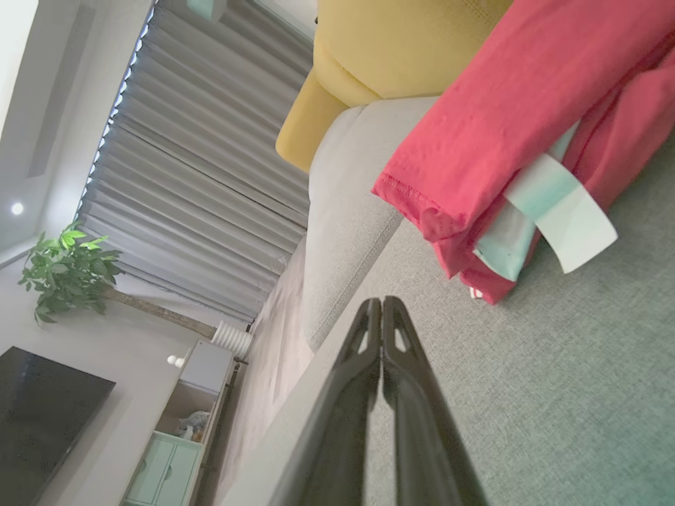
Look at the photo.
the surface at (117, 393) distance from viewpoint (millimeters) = 2679
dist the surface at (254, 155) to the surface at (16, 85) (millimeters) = 1731
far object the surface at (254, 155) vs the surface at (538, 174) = surface at (254, 155)
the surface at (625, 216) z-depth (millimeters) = 141
